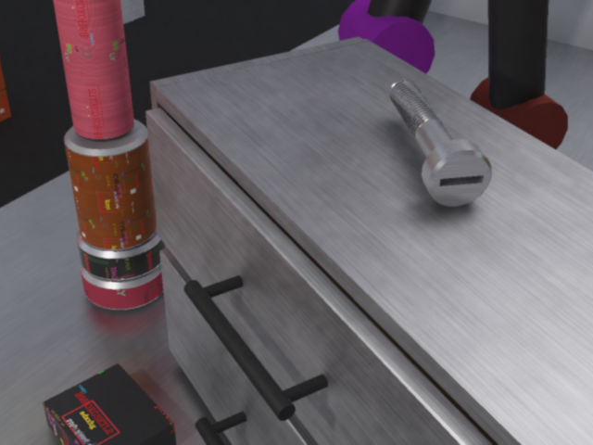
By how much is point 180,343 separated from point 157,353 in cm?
6.2

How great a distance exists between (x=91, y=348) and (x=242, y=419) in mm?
223

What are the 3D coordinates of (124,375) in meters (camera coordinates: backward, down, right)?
(-0.674, 0.130, -0.146)

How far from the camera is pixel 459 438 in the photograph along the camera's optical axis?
13.32 inches

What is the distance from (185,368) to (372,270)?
1.078ft

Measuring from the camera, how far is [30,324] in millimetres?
766

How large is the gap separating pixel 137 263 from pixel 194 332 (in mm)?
148

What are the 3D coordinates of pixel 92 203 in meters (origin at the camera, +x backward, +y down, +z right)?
(-0.716, -0.017, -0.185)

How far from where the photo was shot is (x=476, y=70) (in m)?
1.280

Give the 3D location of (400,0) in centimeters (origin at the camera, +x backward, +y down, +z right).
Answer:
(-85.4, -24.0, 11.3)

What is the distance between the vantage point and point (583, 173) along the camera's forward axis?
0.496 metres

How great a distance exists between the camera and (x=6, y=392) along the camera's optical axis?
0.694m

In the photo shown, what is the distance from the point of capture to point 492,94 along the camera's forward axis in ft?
2.714

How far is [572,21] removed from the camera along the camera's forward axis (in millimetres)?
1361

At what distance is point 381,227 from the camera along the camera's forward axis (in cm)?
44.3

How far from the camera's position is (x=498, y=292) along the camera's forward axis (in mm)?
398

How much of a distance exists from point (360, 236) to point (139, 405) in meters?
0.302

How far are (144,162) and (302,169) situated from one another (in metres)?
0.264
